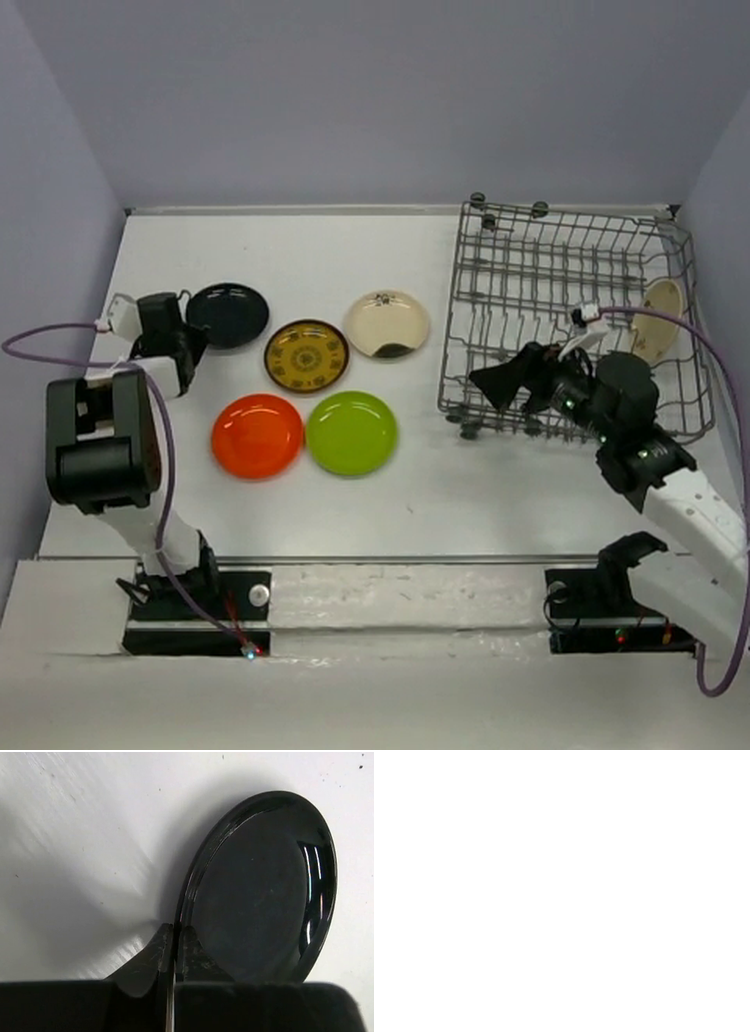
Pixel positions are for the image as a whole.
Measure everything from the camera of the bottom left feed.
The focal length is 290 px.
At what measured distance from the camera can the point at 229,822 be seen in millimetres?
155

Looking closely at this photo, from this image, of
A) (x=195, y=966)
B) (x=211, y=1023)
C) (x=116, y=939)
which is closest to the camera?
(x=211, y=1023)

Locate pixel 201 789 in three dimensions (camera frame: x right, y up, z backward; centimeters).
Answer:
(0.8, 5.4, -15.4)

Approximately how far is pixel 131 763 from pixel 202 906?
0.251 feet

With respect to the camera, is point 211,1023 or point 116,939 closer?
point 211,1023

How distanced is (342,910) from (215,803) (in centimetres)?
17.9

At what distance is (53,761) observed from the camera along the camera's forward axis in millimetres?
112

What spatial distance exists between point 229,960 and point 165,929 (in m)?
0.057

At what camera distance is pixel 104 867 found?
0.131m

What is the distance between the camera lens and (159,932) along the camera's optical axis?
13.6cm

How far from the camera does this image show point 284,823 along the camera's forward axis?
7.10 inches

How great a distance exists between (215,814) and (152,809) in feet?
0.128

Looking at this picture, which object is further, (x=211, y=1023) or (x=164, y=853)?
(x=164, y=853)

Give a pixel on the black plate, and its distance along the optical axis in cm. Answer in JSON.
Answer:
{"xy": [263, 888], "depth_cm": 18.0}

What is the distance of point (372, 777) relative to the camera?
0.256m

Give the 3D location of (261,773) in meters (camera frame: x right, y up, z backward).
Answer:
(0.045, 0.071, -0.177)

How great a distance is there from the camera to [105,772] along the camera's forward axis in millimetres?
124

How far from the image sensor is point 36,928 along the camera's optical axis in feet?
0.388
